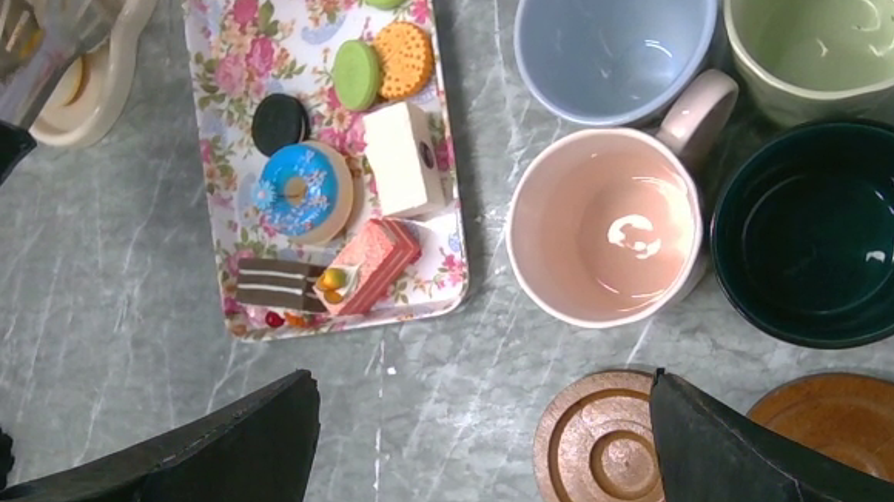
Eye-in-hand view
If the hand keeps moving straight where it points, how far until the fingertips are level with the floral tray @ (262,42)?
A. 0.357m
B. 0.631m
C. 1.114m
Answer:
A. 0.357m
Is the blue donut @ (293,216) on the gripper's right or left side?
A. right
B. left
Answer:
B. left
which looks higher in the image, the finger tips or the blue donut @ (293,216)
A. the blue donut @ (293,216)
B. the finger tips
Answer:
A. the blue donut @ (293,216)
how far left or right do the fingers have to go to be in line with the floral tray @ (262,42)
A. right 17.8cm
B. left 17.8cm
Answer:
B. left 17.8cm
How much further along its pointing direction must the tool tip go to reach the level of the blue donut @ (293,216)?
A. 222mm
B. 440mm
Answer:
A. 222mm
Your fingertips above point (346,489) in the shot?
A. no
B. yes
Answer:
B. yes
